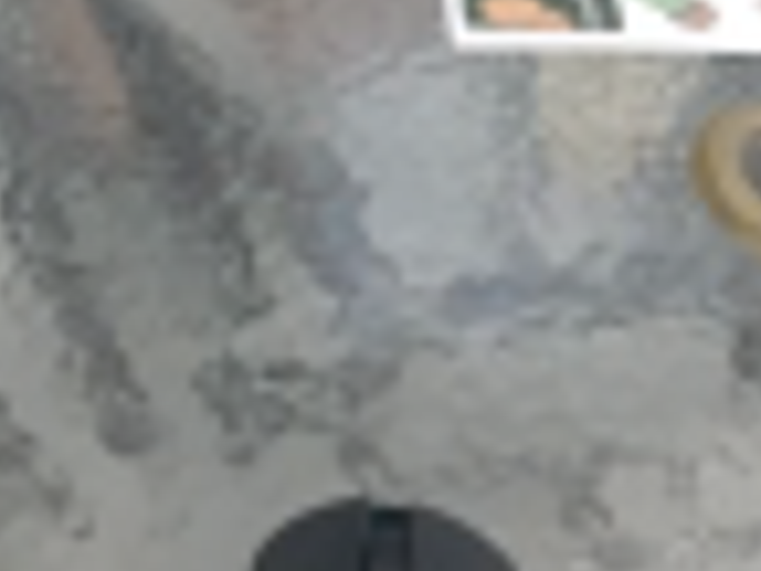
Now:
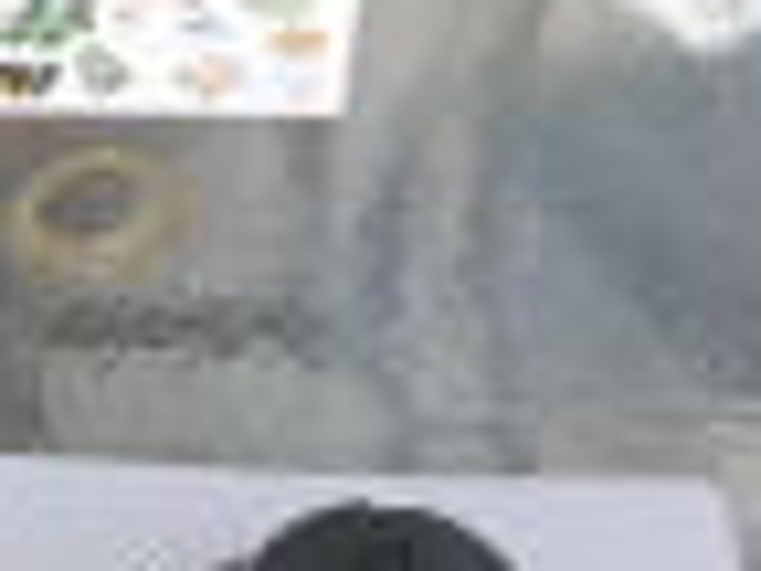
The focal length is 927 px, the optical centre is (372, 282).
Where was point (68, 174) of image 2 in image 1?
[736, 135]
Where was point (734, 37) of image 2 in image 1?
out of view
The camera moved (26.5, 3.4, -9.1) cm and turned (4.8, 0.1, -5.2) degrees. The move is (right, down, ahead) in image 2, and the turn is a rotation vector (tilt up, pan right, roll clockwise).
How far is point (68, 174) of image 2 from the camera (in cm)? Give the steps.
In image 1: (736, 135)
Lens distortion: too large to triangulate
Depth ~ 39.6 cm
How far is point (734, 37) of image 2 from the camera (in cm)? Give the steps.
In image 1: out of view, so can't triangulate
Depth ~ 50.0 cm
